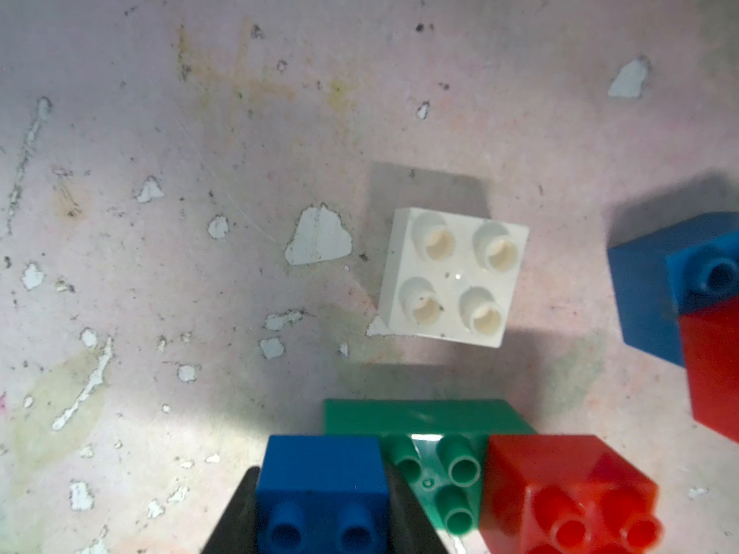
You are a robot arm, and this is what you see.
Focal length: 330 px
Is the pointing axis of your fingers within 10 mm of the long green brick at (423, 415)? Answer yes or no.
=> no
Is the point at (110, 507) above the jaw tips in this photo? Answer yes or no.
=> no
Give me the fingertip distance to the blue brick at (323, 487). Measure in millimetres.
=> about 23 mm
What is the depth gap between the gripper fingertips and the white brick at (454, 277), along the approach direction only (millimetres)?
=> about 13 mm
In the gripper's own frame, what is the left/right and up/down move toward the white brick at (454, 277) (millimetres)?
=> right by 33 mm, up by 51 mm
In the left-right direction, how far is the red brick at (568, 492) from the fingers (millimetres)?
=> right by 56 mm
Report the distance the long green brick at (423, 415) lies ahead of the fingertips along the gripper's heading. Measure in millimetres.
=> about 9 mm
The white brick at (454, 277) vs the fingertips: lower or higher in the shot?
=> higher
